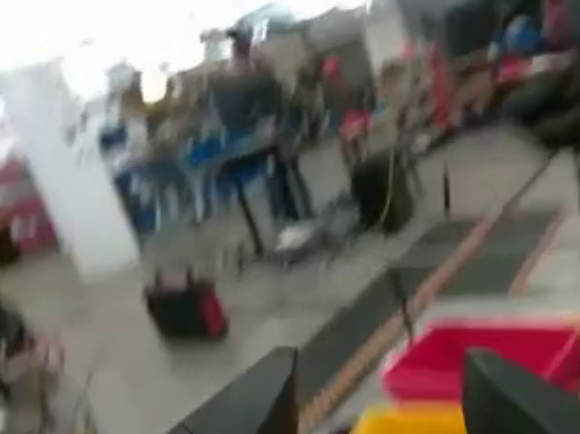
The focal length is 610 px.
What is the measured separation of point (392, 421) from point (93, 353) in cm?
405.1

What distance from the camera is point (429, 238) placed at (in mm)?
4237

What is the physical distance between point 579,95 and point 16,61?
506.7 centimetres

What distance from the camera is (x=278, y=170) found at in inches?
195.16

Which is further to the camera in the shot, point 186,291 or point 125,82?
point 125,82

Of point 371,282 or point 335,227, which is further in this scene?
point 335,227

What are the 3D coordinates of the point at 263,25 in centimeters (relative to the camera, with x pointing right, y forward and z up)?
(-20.2, 504.8, 152.4)

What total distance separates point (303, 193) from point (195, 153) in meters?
0.945

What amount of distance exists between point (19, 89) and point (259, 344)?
9.371 feet

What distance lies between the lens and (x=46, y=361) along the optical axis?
3698 millimetres

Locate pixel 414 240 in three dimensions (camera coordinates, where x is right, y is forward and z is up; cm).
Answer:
(88.5, 429.2, -17.0)

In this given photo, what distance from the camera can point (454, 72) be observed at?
5107 mm

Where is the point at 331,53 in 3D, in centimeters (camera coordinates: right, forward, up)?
(34.8, 510.4, 132.5)

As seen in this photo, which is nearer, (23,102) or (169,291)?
(169,291)

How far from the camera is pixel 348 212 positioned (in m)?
4.972

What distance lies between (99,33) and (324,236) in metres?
2.369

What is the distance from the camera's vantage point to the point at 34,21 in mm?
4832

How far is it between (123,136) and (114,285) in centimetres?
125.9

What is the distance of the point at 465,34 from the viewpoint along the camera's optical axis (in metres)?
5.069

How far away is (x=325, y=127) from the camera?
5140 mm

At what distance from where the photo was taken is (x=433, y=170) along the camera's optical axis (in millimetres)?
5293
